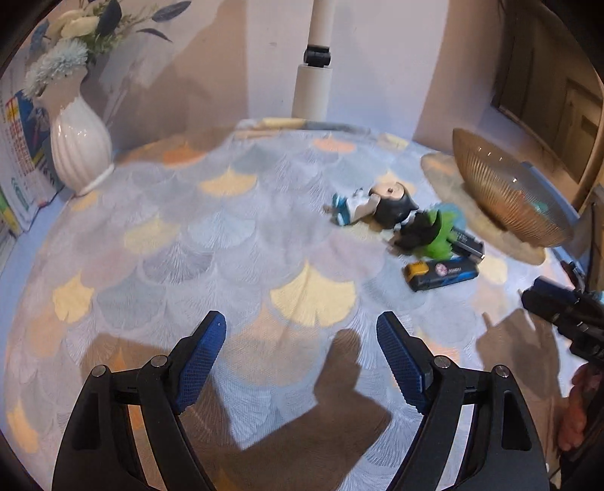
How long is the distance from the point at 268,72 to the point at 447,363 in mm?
398

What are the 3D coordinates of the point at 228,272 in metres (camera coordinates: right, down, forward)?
(-0.047, 0.014, 0.150)

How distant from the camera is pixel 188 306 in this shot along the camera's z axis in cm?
12.9

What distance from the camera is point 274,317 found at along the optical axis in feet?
0.437

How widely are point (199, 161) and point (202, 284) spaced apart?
0.168 m

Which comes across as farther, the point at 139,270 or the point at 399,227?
the point at 399,227

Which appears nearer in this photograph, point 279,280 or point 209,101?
point 279,280

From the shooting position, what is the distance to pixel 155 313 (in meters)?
0.122

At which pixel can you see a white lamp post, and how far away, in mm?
[313,83], 232 mm

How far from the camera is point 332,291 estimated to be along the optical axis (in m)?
0.150

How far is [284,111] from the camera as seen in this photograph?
0.335 m

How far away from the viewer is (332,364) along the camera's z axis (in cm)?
11.8

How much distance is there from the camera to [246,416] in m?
0.093

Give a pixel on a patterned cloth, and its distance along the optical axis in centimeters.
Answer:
[189, 245], 16.1 centimeters

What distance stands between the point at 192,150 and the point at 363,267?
244 mm

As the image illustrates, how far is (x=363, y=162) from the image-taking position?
248mm

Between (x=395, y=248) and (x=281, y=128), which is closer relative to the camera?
(x=395, y=248)

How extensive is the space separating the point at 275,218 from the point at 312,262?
2.03 inches

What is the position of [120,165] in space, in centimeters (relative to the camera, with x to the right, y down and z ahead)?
(-24.9, -12.0, 23.3)
